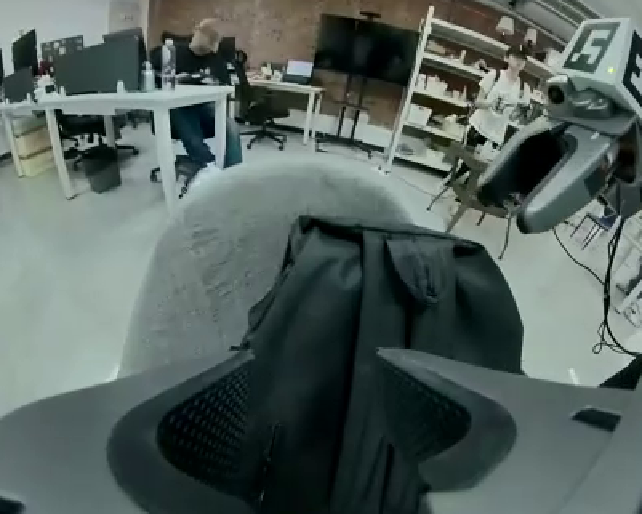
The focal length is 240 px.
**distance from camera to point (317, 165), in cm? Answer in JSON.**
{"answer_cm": 21.9}

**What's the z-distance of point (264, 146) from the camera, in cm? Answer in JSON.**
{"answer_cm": 264.7}

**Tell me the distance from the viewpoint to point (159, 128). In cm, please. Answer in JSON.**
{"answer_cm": 88.0}

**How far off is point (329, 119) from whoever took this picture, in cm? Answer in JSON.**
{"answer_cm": 321.2}

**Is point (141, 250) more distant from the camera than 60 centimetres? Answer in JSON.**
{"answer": true}

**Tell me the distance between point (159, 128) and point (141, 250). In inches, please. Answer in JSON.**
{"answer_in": 25.8}

